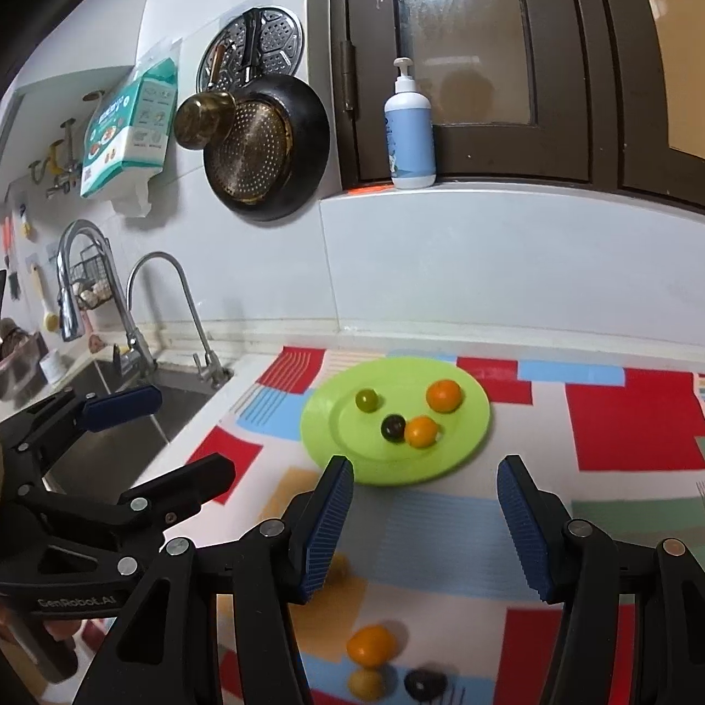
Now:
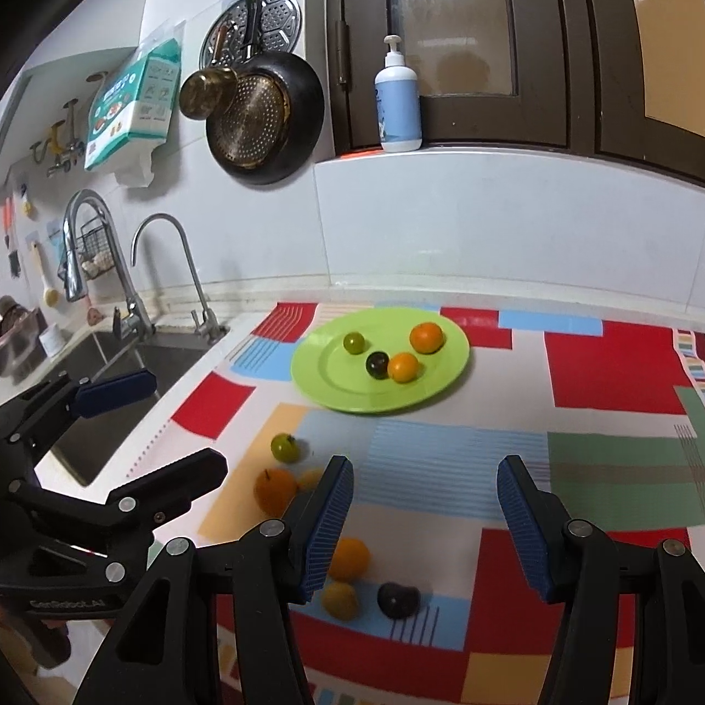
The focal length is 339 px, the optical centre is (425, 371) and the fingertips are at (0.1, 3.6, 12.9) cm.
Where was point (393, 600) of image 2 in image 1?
[420, 685]
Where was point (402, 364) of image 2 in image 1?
[420, 429]
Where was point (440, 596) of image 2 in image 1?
[466, 677]
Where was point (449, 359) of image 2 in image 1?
[468, 419]
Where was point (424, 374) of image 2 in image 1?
[444, 438]
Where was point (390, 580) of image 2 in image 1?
[417, 667]
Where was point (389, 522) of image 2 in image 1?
[412, 604]
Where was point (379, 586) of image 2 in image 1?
[406, 674]
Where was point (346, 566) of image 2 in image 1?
[371, 653]
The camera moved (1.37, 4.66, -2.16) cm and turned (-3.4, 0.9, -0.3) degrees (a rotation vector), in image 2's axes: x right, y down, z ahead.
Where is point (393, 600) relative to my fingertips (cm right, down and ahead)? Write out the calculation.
Same point in image 1: (420, 685)
Lens distortion: too large to triangulate
Depth ≈ 17.5 cm
Right of the camera ≈ -2.0 cm
Down from the camera ≈ 14.2 cm
Offset = (right, down, depth) - fingertips = (-2.0, 14.2, 17.5) - (0.1, 3.6, 12.9) = (-2.1, 10.6, 4.6) cm
Would closing now pinch that exact spot? no
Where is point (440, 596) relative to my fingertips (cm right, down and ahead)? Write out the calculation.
Same point in image 1: (466, 677)
Lens distortion: too large to triangulate
Depth ≈ 19.5 cm
Right of the camera ≈ 1.1 cm
Down from the camera ≈ 15.4 cm
Offset = (right, down, depth) - fingertips = (1.1, 15.4, 19.5) - (0.1, 3.6, 12.9) = (1.0, 11.8, 6.6) cm
Would closing now pinch that exact spot? no
